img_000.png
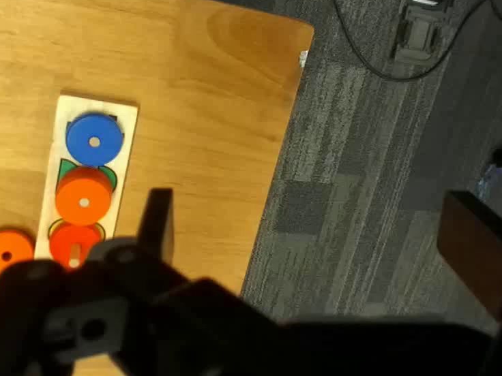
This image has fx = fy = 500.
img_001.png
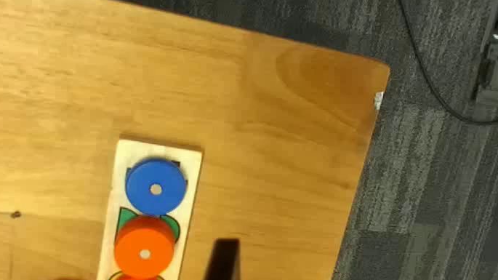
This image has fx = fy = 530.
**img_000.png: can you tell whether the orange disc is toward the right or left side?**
left

